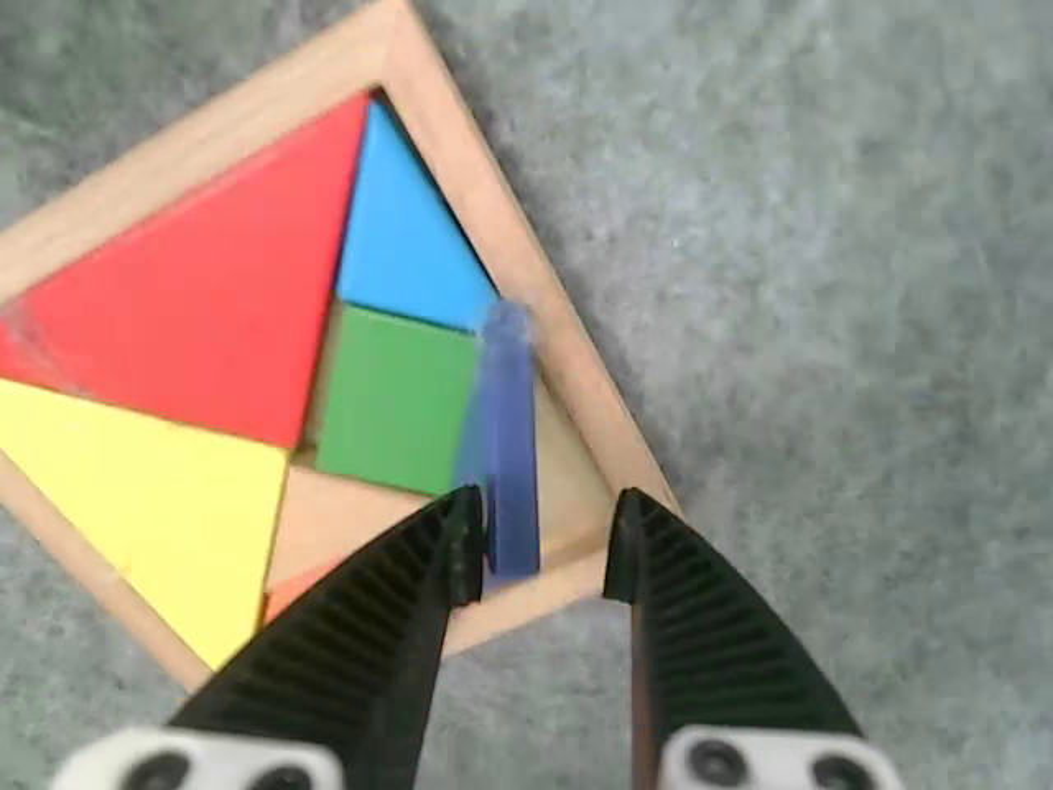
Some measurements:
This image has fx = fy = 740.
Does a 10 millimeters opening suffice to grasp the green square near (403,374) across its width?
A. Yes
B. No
B
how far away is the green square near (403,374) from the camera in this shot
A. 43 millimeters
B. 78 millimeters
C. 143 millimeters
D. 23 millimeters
C
